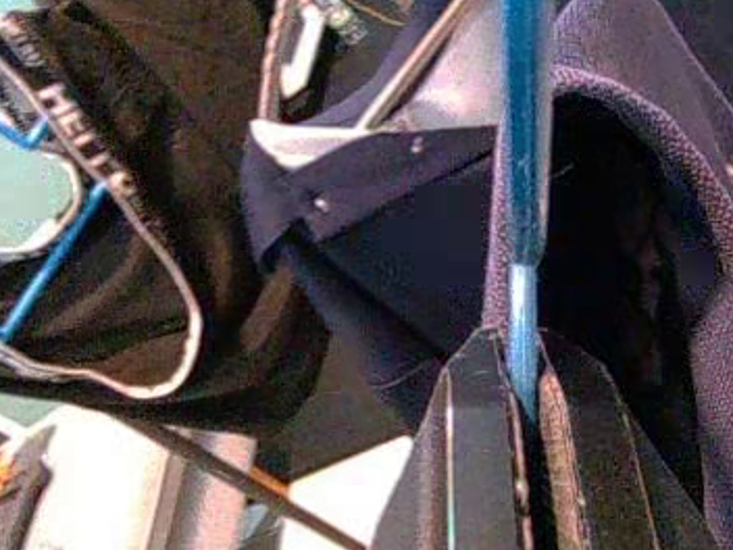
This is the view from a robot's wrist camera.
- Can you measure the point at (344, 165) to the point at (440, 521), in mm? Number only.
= 342
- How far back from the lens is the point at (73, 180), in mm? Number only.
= 565
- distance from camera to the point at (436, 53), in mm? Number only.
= 422
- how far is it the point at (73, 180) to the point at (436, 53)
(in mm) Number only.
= 270
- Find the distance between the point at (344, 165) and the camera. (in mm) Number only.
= 406
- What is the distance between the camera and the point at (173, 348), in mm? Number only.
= 585
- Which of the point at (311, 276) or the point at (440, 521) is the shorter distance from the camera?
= point at (440, 521)
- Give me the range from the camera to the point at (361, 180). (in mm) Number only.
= 409
